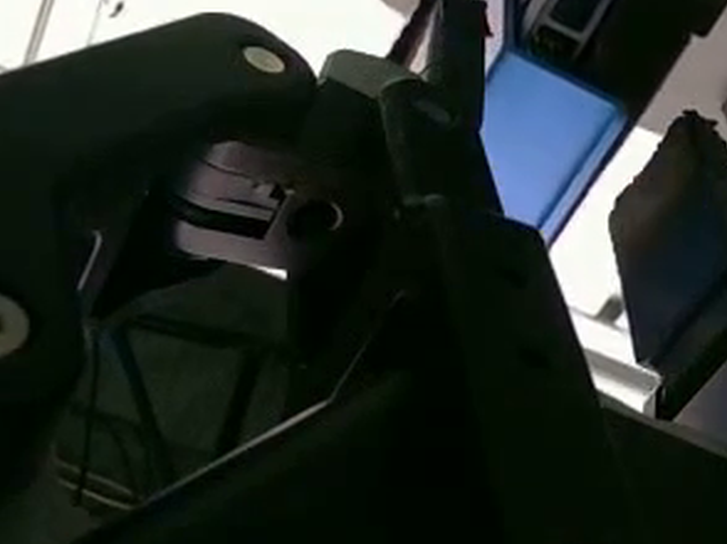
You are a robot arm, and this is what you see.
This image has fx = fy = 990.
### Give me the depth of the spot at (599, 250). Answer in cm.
34.6 cm.

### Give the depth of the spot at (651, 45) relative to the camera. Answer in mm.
139 mm.

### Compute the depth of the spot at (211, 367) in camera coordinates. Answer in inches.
55.3 in.

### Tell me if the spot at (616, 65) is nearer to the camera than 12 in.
Yep.

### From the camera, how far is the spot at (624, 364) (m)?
0.373 m.

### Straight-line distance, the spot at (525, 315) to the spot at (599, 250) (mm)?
271 mm.

